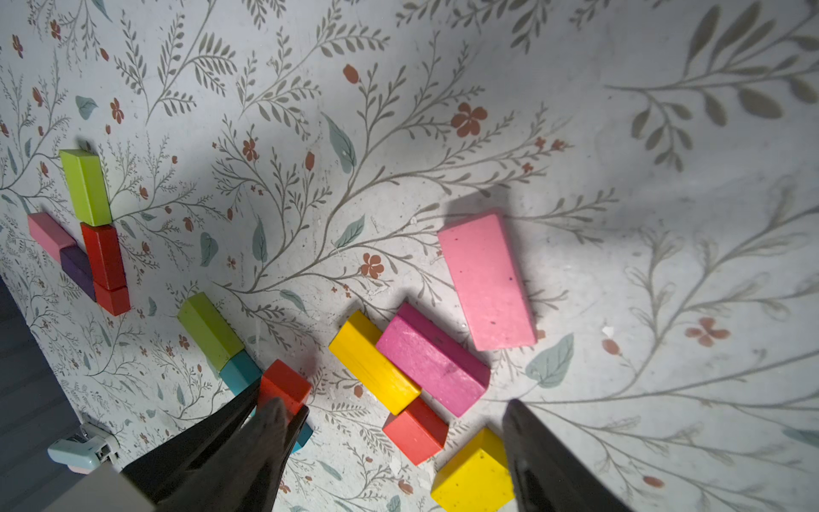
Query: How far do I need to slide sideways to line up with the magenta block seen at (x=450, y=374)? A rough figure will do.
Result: Compared with the fingertips, the magenta block seen at (x=450, y=374) sits off to the side by 0.03 metres to the right.
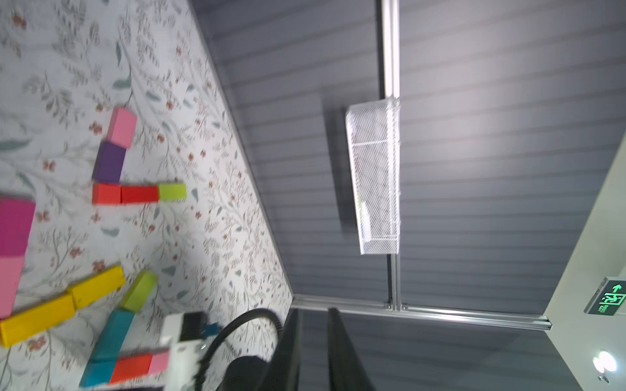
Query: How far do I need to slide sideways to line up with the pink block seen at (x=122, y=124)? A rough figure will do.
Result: Compared with the fingertips, the pink block seen at (x=122, y=124) sits off to the side by 0.31 metres to the left.
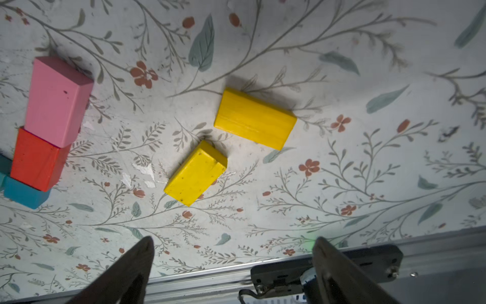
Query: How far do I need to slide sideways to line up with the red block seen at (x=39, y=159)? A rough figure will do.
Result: Compared with the fingertips, the red block seen at (x=39, y=159) sits off to the side by 0.17 metres to the left.
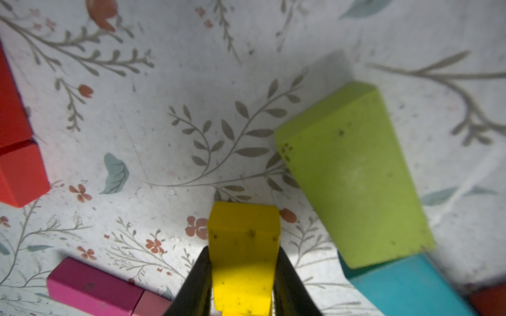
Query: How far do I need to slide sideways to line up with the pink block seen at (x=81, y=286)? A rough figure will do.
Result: Compared with the fingertips, the pink block seen at (x=81, y=286) sits off to the side by 0.11 metres to the left.
